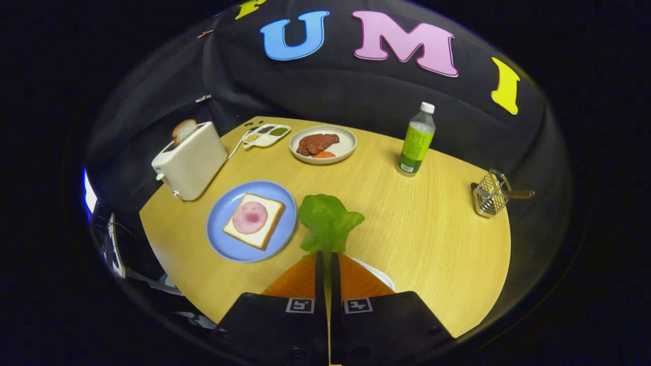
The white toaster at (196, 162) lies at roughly 0.329 meters from the camera.
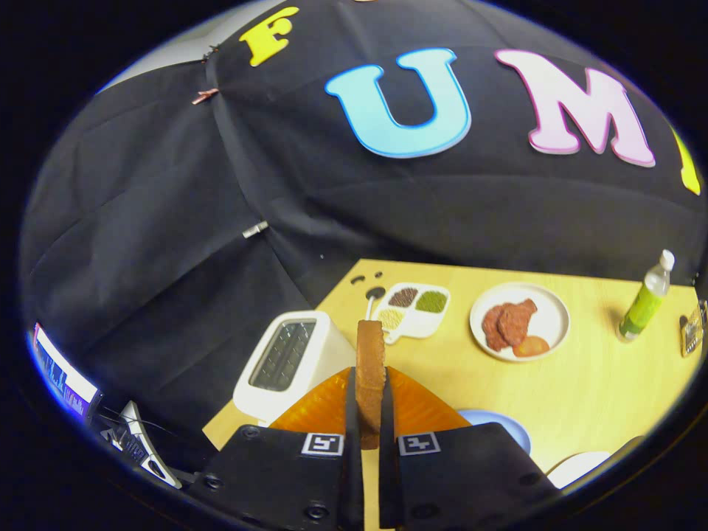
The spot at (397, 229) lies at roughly 0.698 meters from the camera.
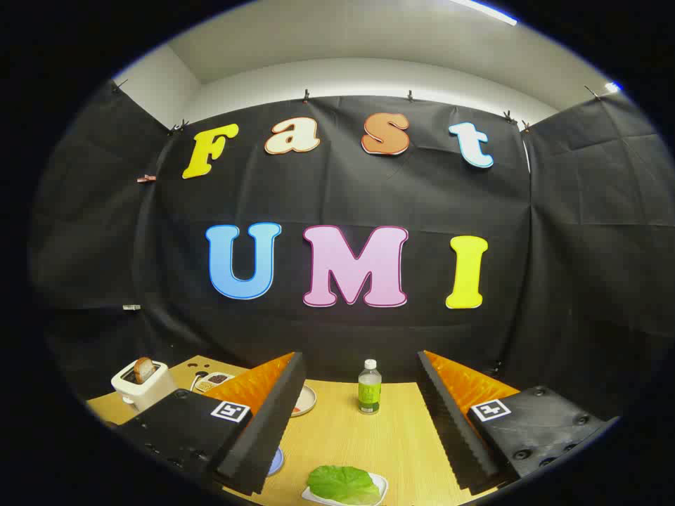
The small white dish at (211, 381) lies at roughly 0.588 meters from the camera.
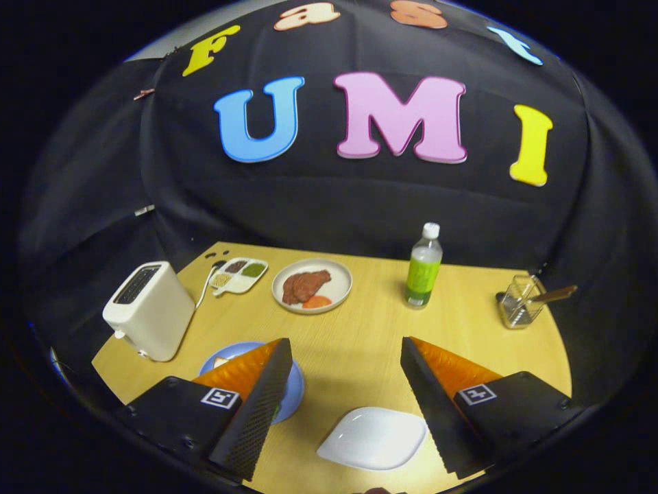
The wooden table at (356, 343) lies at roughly 0.392 meters from the camera.
